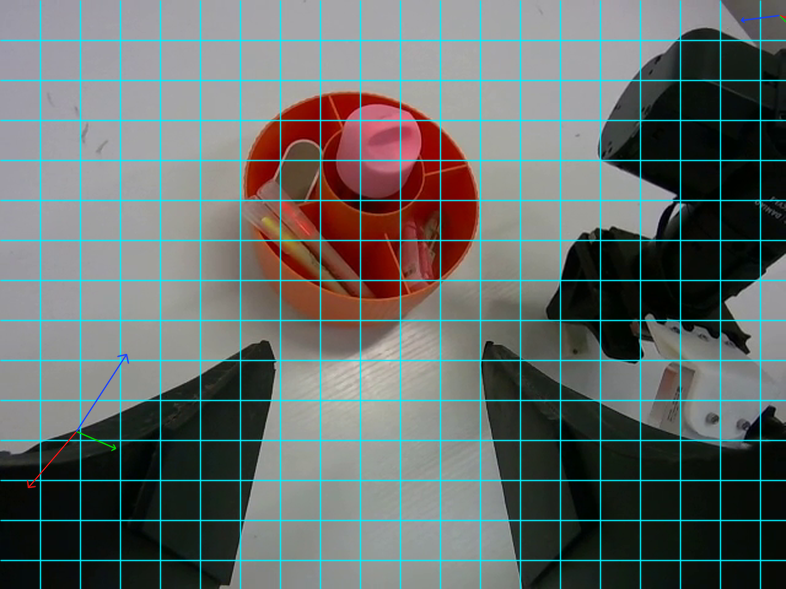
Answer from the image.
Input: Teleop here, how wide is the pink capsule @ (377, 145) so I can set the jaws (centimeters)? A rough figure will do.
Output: approximately 4 centimetres
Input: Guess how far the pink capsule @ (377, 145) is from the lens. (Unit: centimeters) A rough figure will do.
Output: approximately 25 centimetres
